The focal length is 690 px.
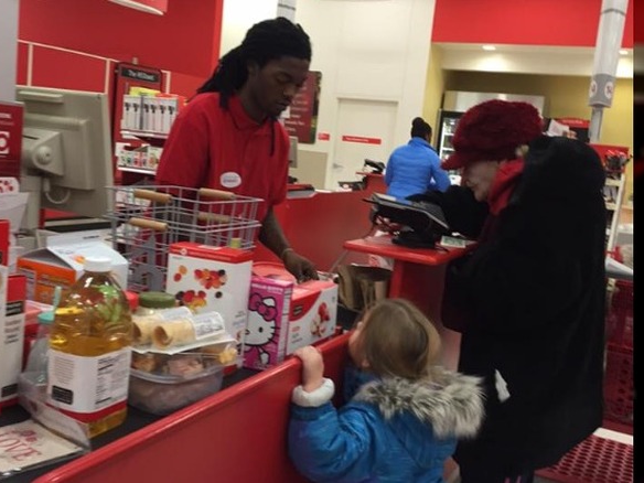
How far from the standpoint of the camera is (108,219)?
1.77 m

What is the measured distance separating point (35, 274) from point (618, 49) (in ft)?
5.56

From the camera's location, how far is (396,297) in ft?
6.61

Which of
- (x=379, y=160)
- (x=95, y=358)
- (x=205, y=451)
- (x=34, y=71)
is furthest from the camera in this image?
(x=34, y=71)

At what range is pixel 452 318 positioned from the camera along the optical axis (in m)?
2.11

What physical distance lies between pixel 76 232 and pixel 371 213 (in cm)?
94

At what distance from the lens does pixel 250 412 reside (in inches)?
53.3

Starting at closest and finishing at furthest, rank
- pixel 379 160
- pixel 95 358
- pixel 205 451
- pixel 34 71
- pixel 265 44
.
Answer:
pixel 95 358 < pixel 205 451 < pixel 265 44 < pixel 379 160 < pixel 34 71

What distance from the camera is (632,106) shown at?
0.84 ft

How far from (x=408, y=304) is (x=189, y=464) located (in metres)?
0.77

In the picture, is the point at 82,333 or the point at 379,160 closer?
the point at 82,333

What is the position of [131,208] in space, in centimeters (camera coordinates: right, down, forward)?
(-45, -8, 162)

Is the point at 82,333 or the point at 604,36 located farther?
the point at 604,36

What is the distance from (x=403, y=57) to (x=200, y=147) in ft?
7.07

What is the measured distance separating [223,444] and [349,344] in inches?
22.4

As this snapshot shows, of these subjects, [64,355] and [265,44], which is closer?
[64,355]

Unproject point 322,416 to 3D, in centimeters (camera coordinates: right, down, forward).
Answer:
(0, 37, 148)

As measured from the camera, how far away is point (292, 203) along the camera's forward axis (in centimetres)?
295

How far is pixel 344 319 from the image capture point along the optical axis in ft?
6.75

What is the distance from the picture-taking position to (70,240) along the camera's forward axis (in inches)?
62.0

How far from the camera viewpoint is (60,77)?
18.7ft

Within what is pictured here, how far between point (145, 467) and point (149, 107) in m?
3.95

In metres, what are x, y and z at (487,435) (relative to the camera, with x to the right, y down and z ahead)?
(0.49, 0.58, 2.06)
